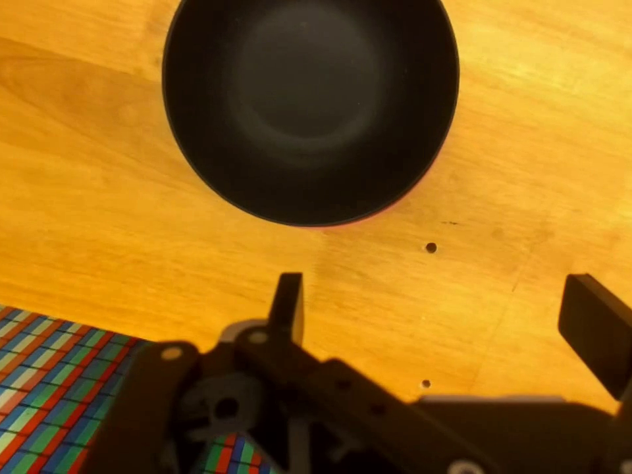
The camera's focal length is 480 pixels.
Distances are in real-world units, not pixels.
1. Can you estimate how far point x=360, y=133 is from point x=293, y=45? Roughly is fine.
The segment joining point x=293, y=45 and point x=360, y=133 has a length of 78 mm.
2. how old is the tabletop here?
Can't tell the tabletop's age from a photo.
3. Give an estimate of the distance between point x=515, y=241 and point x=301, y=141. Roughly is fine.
Going straight from point x=515, y=241 to point x=301, y=141 covers 190 mm.
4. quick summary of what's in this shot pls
A black bowl sits on a light wooden surface with a couple of small holes, with dark gripper parts in the foreground and a multicoloured patterned area at the lower left.
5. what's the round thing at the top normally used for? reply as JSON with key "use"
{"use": "holding or serving food"}
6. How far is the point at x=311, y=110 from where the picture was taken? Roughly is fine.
The camera sees the point at x=311, y=110 at a depth of 358 mm.
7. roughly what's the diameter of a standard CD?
A standard CD is 12 cm across.
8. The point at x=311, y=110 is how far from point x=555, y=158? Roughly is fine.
distance from point x=555, y=158 to the point at x=311, y=110 is roughly 190 mm
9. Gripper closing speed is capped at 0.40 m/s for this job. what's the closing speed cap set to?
The closing speed cap is 0.40 m/s.
